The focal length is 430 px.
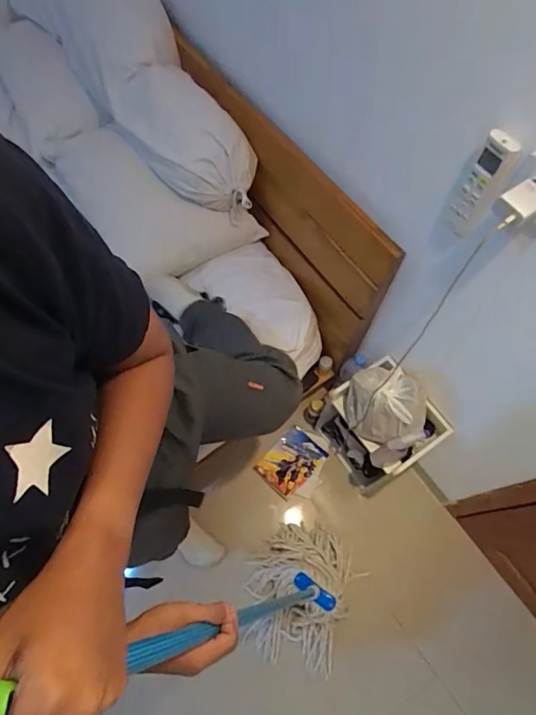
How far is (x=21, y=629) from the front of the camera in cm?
25.2

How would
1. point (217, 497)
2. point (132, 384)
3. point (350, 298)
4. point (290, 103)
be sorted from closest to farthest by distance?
point (132, 384) < point (290, 103) < point (350, 298) < point (217, 497)

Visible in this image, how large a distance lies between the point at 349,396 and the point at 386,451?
0.577 feet

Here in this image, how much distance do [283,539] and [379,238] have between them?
3.105ft

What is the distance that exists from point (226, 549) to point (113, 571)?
1138mm

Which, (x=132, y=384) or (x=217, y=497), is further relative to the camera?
(x=217, y=497)

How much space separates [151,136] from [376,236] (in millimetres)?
678

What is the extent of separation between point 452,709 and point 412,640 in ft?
0.552

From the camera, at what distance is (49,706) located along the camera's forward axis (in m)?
0.228

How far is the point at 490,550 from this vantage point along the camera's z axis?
130.7 cm

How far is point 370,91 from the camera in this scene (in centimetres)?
42.9

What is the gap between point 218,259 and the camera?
4.288ft

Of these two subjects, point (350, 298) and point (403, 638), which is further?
point (403, 638)

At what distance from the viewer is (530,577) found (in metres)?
1.200

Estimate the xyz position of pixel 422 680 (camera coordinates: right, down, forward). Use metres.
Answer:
(0.423, 0.883, 1.176)

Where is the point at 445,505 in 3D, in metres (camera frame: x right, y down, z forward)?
(0.574, 0.479, 1.390)

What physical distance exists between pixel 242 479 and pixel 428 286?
88.0cm

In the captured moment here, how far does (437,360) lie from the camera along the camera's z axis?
3.307 ft

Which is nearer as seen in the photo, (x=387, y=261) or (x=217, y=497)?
(x=387, y=261)

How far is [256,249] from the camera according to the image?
131.8 centimetres

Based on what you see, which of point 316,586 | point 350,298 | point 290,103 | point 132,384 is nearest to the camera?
point 132,384

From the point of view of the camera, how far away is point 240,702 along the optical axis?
1.162 metres

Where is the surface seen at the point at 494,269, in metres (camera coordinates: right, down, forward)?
(0.383, -0.149, 0.728)
